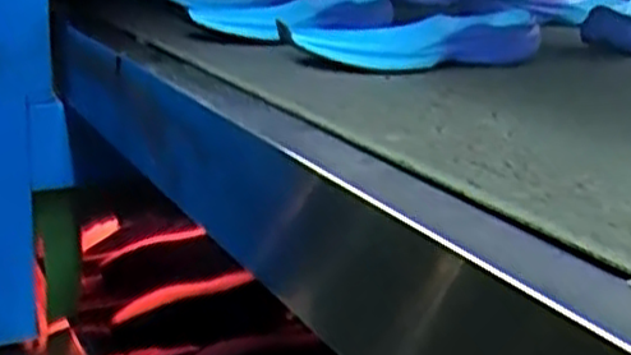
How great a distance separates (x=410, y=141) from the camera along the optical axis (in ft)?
1.816

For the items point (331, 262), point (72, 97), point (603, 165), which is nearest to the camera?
point (603, 165)

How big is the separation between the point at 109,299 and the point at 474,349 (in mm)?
527

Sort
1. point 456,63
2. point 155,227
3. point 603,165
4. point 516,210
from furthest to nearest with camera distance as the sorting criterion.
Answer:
point 155,227, point 456,63, point 603,165, point 516,210

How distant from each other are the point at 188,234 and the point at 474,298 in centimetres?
41.8

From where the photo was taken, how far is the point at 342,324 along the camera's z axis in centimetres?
124.1

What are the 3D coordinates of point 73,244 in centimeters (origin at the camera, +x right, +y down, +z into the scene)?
(-29.3, 8.1, 107.5)

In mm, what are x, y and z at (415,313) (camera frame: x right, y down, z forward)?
(140, 190, 1260)

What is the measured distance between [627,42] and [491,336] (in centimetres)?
55.6

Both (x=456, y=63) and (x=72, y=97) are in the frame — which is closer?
(x=456, y=63)

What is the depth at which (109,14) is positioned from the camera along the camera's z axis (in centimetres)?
99.3

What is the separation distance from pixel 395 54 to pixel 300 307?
49.7cm

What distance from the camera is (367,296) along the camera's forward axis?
1228mm

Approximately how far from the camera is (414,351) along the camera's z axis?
4.241 feet

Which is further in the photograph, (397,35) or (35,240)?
(35,240)

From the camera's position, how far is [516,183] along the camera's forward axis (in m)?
0.476

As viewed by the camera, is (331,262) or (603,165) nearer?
(603,165)

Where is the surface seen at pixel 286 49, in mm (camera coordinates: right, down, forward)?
(-26, -115, 797)

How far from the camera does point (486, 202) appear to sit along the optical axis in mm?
447

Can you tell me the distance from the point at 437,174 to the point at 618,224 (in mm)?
107

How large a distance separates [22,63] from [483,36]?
453mm

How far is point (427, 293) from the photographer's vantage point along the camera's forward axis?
1.254 meters

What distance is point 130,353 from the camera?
1.151 metres
